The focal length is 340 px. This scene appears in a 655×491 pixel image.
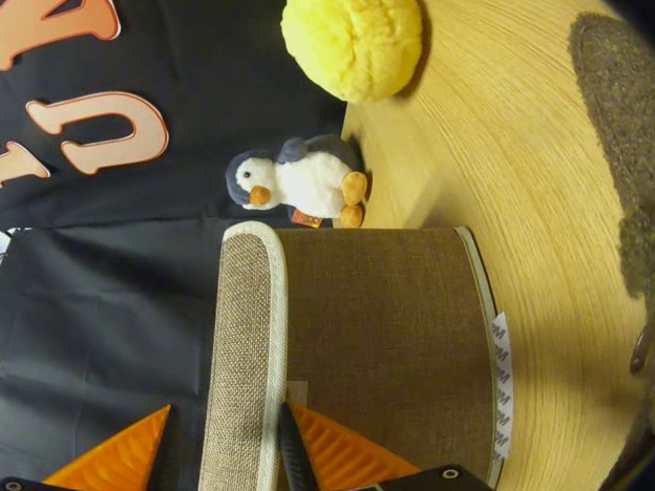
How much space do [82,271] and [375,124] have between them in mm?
1054

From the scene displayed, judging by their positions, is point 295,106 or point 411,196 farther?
point 295,106

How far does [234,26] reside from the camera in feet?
1.487

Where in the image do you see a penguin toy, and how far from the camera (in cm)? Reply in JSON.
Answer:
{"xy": [305, 179], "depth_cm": 47.9}

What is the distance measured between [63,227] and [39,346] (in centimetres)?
54.1

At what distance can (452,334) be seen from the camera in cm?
19.4

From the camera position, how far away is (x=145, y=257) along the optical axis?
967 millimetres

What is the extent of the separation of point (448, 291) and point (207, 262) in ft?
2.847

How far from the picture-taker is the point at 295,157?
468 millimetres

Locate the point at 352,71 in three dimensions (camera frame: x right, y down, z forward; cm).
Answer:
(3.3, -17.2, 26.7)

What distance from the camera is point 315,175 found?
474 millimetres

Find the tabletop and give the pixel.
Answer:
(542,190)

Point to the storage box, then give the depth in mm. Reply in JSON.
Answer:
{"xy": [374, 337], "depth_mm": 182}

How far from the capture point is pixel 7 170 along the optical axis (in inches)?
26.63

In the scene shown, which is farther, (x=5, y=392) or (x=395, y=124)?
(x=5, y=392)

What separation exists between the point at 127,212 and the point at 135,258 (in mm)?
185

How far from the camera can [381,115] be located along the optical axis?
409 millimetres

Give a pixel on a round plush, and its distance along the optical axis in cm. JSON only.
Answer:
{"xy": [350, 33], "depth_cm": 23.5}

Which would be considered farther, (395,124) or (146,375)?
(146,375)

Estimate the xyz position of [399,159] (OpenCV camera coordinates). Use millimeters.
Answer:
(87, -111, 382)

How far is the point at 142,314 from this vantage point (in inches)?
34.75
